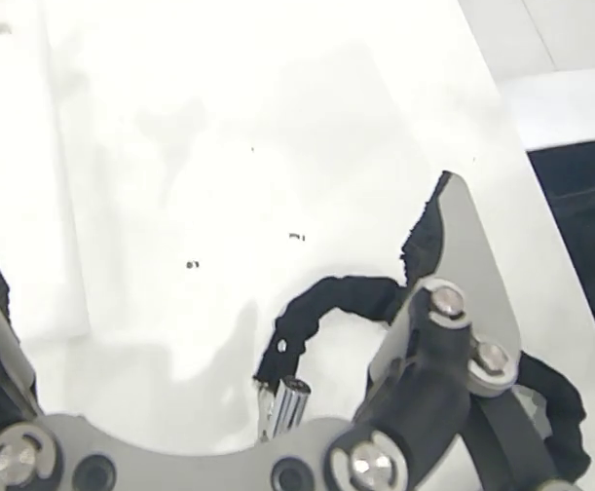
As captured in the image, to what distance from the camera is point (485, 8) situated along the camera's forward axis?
133.2 centimetres

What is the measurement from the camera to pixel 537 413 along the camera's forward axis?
0.368m

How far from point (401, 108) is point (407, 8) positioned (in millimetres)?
116

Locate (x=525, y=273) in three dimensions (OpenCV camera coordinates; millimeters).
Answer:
(170, 18, 398)

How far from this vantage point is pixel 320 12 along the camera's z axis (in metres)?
0.424

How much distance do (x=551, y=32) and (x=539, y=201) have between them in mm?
1214

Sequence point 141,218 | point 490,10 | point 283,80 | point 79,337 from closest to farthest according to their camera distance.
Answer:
1. point 79,337
2. point 141,218
3. point 283,80
4. point 490,10

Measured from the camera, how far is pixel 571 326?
39.5 cm

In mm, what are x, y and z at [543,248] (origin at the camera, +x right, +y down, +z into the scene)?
(189, 0, 407)

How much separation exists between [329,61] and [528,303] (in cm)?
24.5

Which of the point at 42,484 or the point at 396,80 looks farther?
the point at 396,80

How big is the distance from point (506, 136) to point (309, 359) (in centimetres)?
25.7

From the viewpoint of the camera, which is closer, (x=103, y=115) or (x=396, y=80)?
(x=103, y=115)

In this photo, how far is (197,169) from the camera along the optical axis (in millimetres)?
359

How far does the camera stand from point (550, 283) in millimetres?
401

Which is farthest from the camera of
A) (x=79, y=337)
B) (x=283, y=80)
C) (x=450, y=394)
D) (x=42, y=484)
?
(x=283, y=80)

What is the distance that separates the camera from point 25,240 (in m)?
0.287

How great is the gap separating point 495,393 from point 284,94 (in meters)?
0.339

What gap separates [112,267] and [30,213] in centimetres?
7.0

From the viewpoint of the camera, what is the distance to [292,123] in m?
0.388

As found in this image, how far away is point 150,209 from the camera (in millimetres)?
343

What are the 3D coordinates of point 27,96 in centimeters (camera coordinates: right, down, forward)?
(-20.1, -10.8, 30.8)

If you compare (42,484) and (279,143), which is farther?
(279,143)
